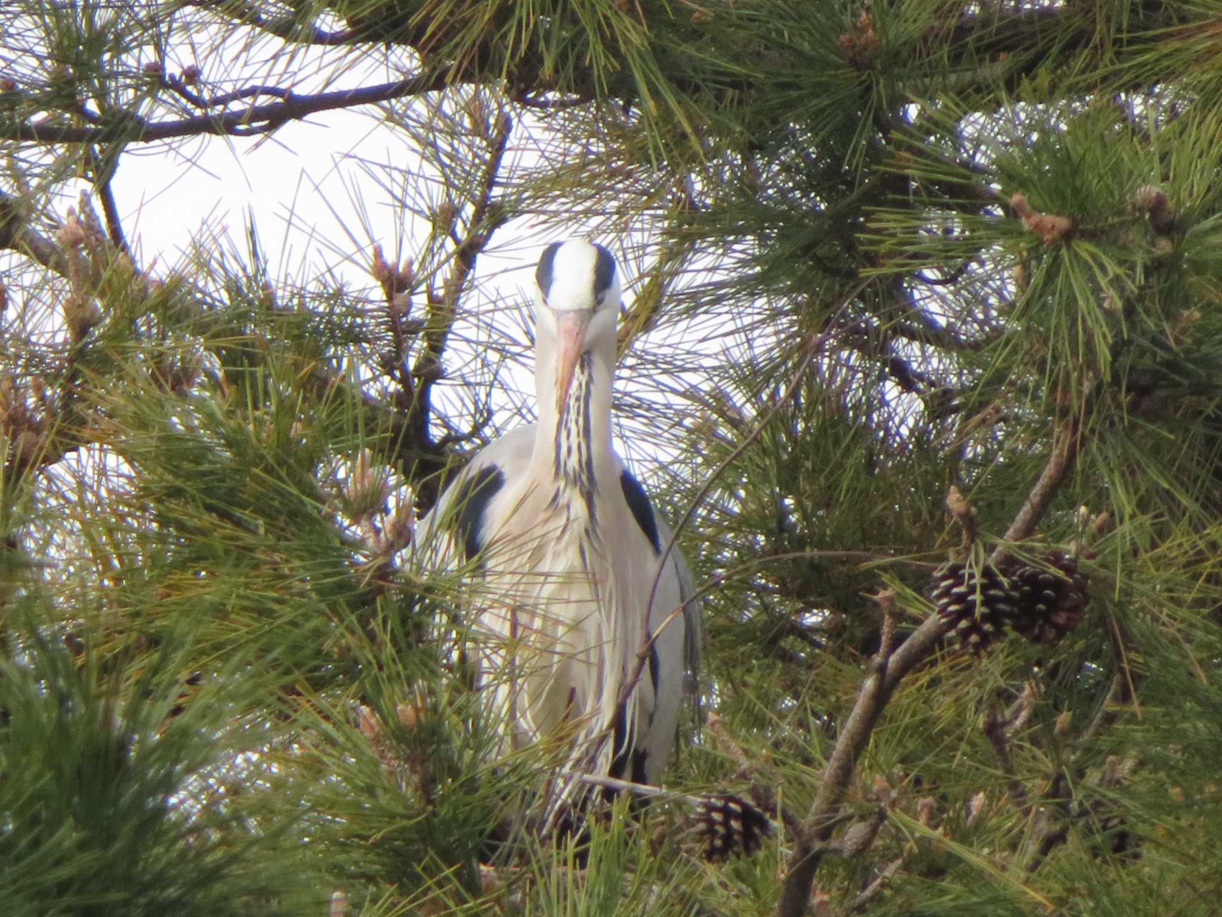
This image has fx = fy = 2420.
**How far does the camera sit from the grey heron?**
1.98 meters.

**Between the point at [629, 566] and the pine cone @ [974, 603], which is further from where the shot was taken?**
The point at [629, 566].

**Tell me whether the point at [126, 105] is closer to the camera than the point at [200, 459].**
No.

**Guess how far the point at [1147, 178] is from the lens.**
1.39 meters.

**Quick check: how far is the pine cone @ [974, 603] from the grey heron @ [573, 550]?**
0.63 meters.

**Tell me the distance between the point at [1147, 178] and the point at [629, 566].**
0.74 meters.

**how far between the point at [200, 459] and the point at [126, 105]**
0.45 meters.

